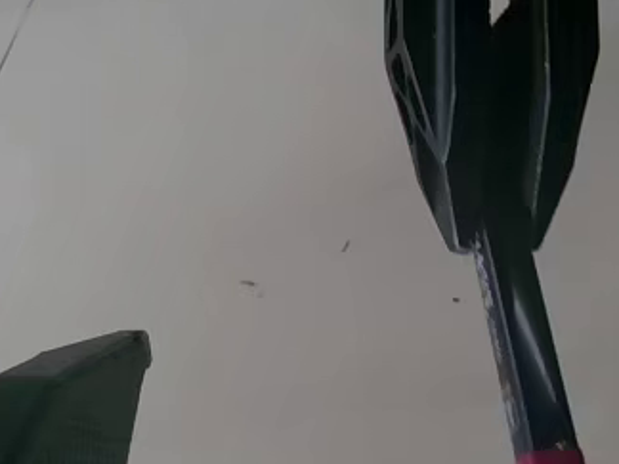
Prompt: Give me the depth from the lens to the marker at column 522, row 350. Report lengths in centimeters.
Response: I'd estimate 12cm.

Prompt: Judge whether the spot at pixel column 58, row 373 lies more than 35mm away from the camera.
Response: yes

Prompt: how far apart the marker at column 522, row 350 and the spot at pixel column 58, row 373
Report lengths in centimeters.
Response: It's about 7cm.

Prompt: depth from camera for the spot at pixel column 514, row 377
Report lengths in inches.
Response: That's 5in.

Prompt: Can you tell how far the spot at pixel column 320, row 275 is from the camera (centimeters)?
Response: The depth is 25cm.

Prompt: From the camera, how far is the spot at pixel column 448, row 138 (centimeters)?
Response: Roughly 13cm from the viewpoint.

